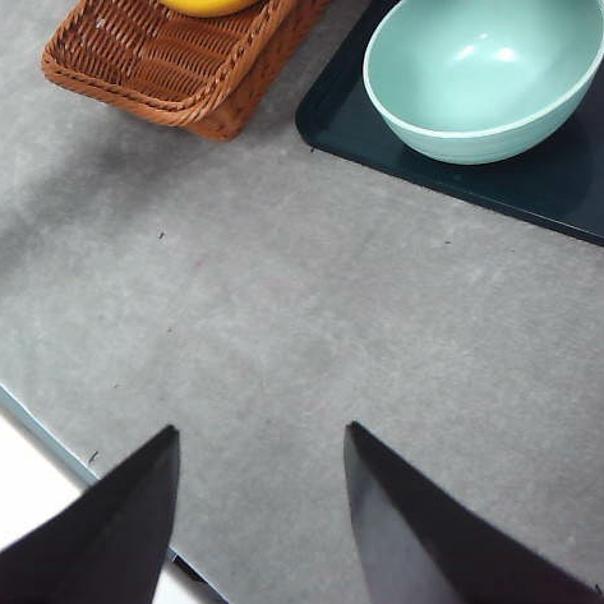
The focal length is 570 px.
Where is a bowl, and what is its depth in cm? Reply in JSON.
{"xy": [485, 77], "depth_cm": 35.6}
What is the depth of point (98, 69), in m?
0.478
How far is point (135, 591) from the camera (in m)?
0.094
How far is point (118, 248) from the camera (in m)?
0.426
